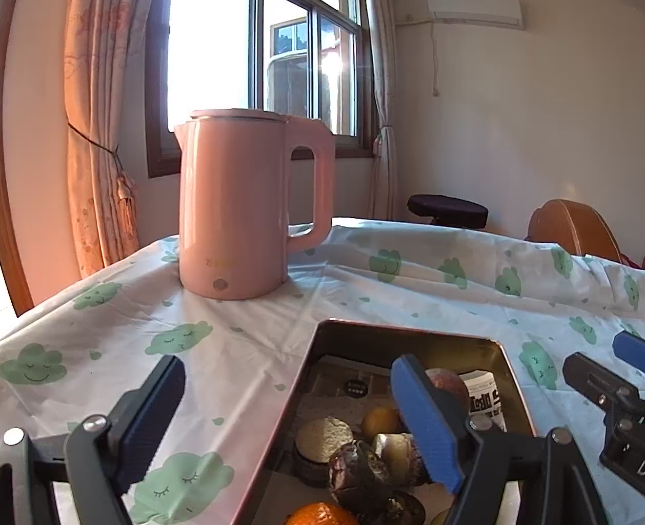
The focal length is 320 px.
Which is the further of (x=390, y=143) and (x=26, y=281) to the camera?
(x=390, y=143)

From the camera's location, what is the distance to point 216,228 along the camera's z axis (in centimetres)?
32.9

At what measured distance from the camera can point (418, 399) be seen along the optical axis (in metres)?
0.088

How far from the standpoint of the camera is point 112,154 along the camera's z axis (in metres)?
0.680

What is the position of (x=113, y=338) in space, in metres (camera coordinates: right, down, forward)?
(-0.200, 0.072, 0.247)

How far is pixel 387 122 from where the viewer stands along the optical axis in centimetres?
217.7

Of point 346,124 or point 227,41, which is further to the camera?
point 346,124

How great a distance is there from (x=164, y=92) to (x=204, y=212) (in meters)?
0.854

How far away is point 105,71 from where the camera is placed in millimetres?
575

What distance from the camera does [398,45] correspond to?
2.169 metres

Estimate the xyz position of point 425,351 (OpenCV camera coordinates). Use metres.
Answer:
(0.083, 0.069, 0.233)

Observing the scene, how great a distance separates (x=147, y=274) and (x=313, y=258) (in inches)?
8.87

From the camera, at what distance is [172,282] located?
36.0 cm

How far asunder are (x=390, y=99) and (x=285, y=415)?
7.943 feet

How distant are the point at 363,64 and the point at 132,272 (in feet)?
7.721

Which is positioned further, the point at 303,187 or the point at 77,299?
the point at 303,187

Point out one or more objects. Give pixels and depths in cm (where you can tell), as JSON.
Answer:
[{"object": "metal tray", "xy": [404, 332], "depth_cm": 23.0}, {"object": "pink kettle", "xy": [240, 202], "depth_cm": 32.8}, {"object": "dark wrinkled fruit", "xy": [358, 472], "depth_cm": 11.1}, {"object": "reddish round fruit", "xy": [450, 385]}]

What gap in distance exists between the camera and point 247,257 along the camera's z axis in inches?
13.62
